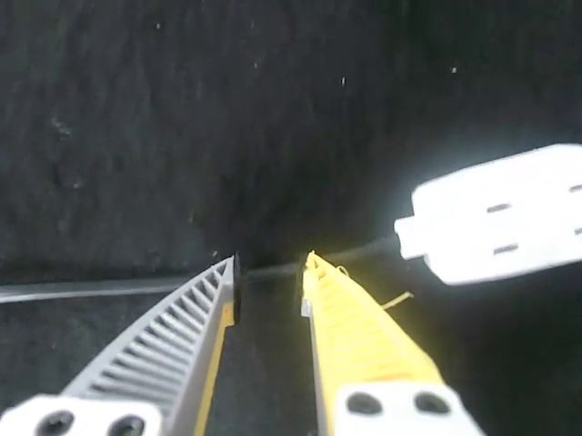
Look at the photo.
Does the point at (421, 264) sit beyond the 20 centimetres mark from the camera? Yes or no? No.
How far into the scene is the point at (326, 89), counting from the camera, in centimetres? About 12.2 centimetres.
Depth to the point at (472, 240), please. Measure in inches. About 4.5 inches.
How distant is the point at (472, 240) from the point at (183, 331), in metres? About 0.080 metres.
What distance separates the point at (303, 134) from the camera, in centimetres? About 12.4 centimetres.
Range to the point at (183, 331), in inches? About 3.7 inches.
